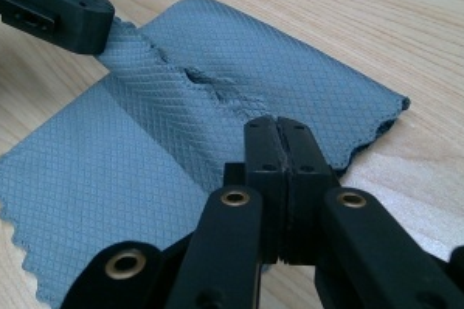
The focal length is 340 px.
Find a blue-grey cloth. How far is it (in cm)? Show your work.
Position in the image: (106, 180)
Opposite edges: (2, 206), (318, 51)
Apparent span = √((318 - 2)² + (206 - 51)²) = 352 px
Actual span ≈ 15.1 cm
Distance from the camera = focal length · actual span / apparent span = 340 · 15.1 / 352 = 14.6 cm
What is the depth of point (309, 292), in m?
0.109
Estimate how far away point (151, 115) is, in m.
0.151
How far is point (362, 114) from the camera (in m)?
0.119
